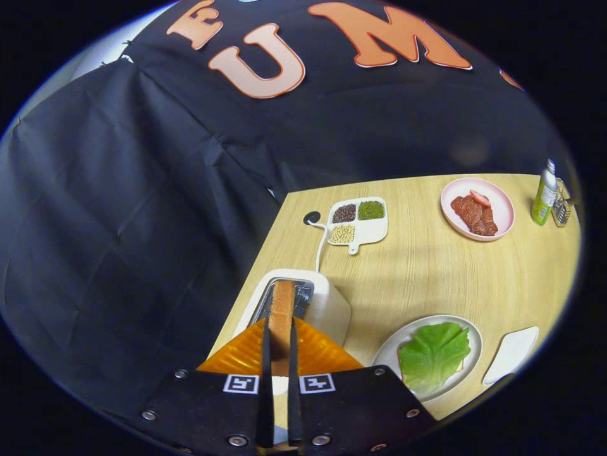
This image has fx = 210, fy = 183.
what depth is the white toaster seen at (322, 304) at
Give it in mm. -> It's roughly 244 mm from the lens.
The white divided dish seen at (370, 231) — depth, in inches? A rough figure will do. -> 19 in or so.
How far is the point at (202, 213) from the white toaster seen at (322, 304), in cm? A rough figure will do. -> I get 78 cm.
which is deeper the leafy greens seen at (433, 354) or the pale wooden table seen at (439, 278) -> The pale wooden table is deeper.
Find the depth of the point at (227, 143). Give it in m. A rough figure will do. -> Approximately 0.81 m.
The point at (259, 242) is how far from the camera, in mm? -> The depth is 1033 mm.
